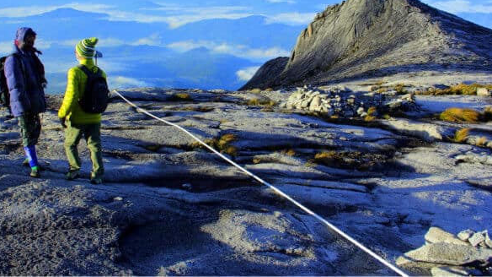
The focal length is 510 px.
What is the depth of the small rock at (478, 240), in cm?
843.8
